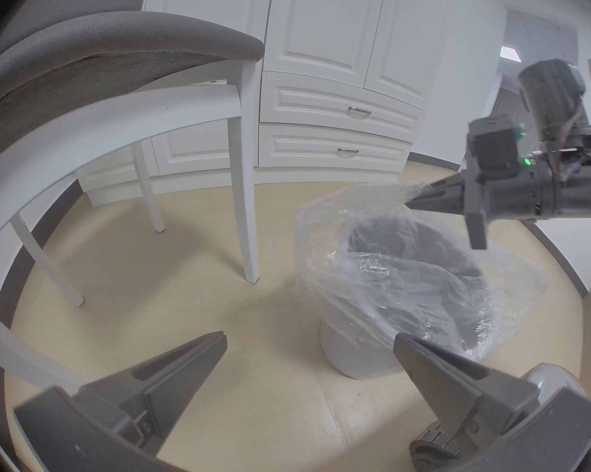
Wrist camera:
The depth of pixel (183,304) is 364 mm.
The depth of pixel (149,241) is 494 mm.
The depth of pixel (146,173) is 406 mm.
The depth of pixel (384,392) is 258 mm.
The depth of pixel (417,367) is 59 mm.
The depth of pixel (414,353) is 63 mm.
